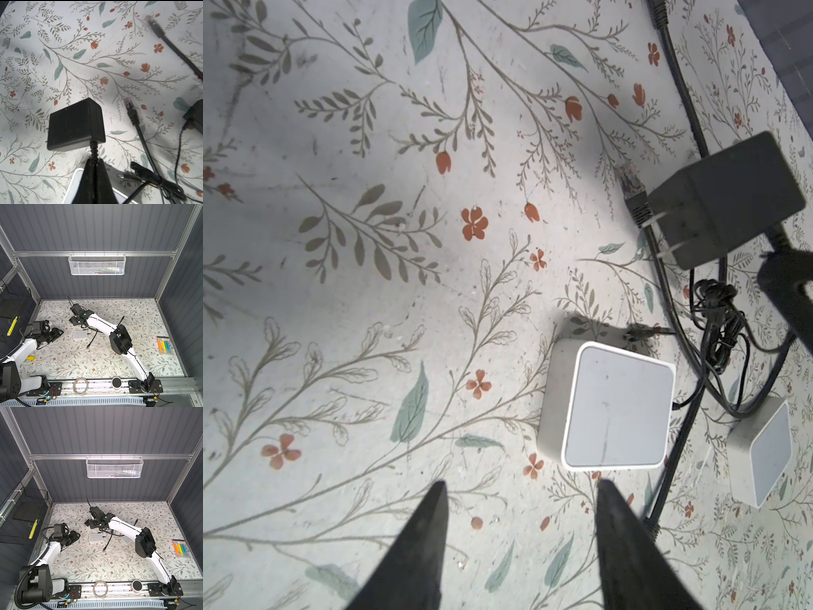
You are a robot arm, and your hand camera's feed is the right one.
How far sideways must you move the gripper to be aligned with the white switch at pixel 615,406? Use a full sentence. Relative to the jaws, the side-to-side position of the white switch at pixel 615,406 is 2.4 inches to the right.
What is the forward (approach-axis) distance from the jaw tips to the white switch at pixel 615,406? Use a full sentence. The forward offset of the white switch at pixel 615,406 from the gripper's fingertips along the approach axis is 4.0 inches.
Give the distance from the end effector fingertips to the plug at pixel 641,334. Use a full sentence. The gap between the jaw tips and the plug at pixel 641,334 is about 7.7 inches.
